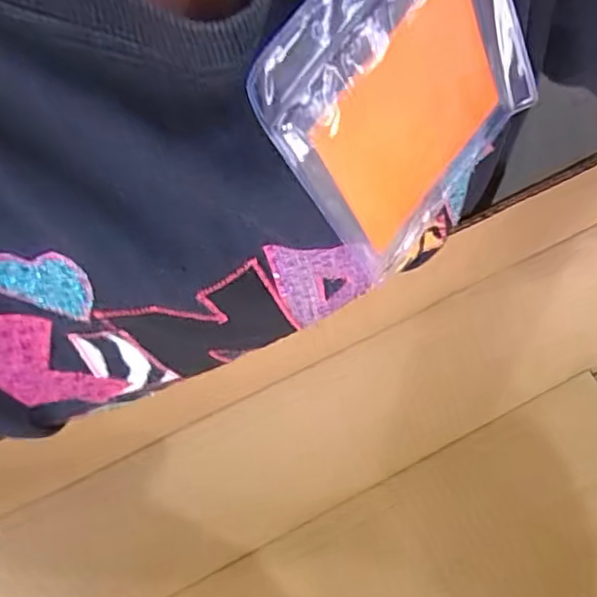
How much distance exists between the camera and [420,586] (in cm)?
37.1

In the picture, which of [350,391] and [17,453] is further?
[350,391]

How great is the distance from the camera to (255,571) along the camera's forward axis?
39.8 cm

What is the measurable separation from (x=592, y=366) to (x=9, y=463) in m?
0.398

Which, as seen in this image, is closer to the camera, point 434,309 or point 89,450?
point 89,450

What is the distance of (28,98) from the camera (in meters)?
0.182

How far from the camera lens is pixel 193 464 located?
0.390m

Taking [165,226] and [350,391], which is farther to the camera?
[350,391]

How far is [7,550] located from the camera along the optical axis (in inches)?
14.71

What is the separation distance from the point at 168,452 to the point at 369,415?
135mm

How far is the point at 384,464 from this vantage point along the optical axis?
1.342ft

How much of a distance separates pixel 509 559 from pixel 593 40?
31.1cm

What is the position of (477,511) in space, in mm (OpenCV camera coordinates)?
(130, 156, 390)

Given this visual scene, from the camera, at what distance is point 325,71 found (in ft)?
0.620

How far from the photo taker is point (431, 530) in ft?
1.283

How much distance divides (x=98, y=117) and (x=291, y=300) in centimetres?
9.1

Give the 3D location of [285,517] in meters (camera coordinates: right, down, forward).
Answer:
(-0.011, 0.159, 0.405)

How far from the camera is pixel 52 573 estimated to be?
38.5 centimetres

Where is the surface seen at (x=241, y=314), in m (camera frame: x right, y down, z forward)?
(-0.021, 0.009, 0.240)

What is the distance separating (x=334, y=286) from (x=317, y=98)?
0.078m

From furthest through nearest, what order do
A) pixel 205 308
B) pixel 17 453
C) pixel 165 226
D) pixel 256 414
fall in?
pixel 256 414 > pixel 17 453 > pixel 205 308 > pixel 165 226

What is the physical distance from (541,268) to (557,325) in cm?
5.0

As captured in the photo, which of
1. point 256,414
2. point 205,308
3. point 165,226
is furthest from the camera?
point 256,414
